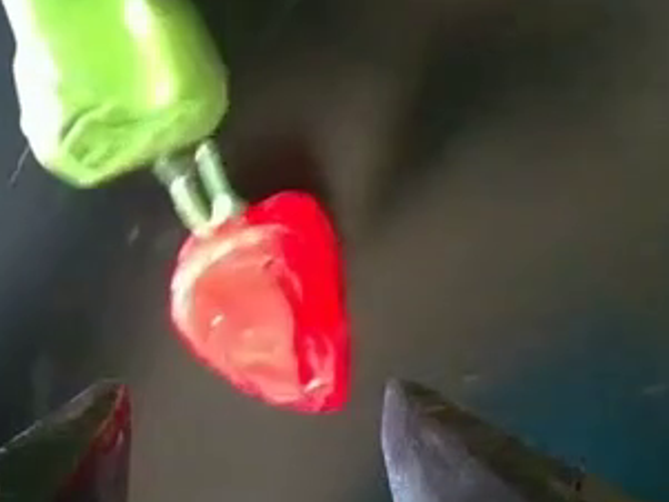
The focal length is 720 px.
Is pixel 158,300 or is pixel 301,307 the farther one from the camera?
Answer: Pixel 158,300.
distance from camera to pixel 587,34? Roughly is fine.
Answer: 5 inches.
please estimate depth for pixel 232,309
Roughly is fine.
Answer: 4 inches.
